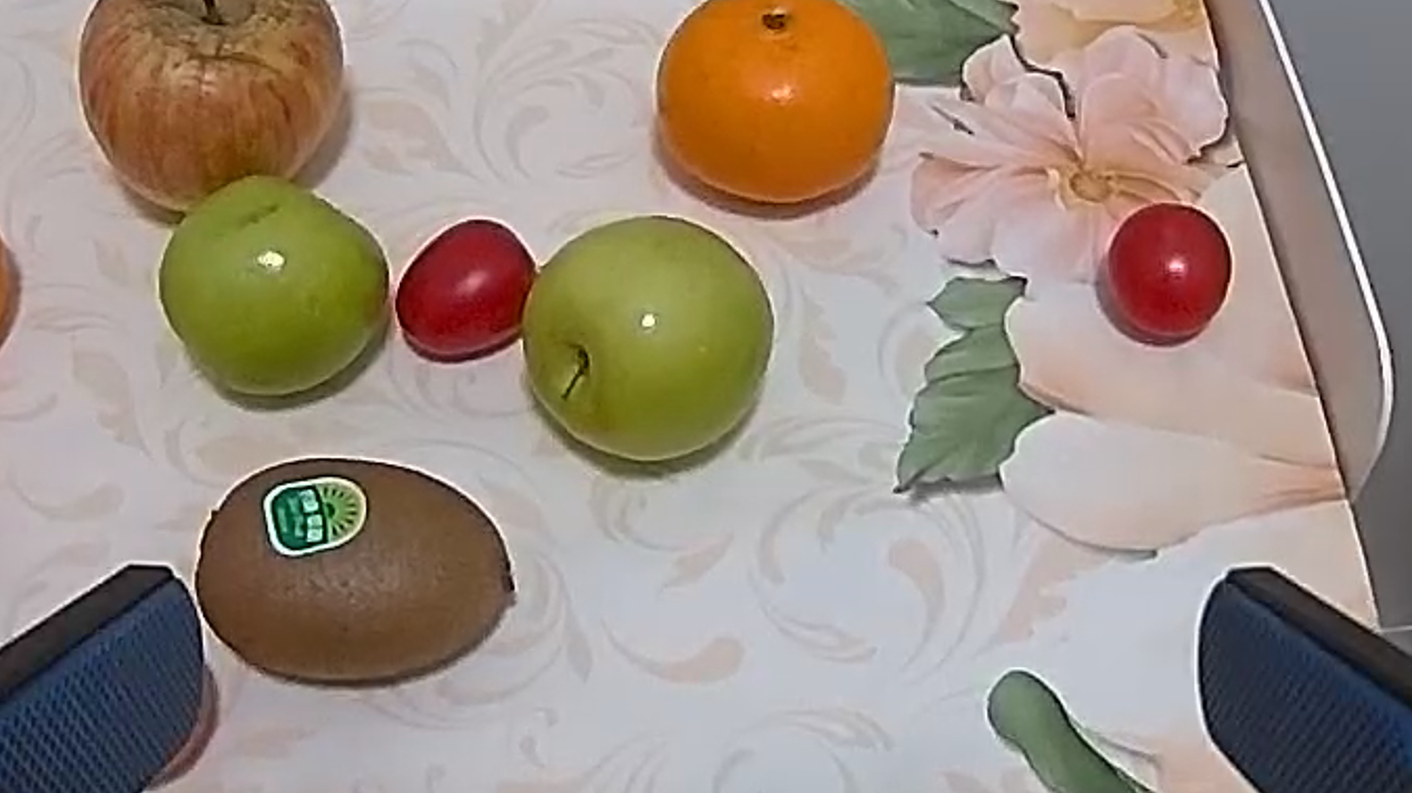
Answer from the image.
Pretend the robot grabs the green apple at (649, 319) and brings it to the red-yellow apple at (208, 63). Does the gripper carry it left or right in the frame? left
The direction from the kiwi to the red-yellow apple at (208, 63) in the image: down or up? up
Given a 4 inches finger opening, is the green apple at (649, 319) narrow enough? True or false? True
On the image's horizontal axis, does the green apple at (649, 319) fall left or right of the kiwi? right
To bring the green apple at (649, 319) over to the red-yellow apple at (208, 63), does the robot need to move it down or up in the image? up
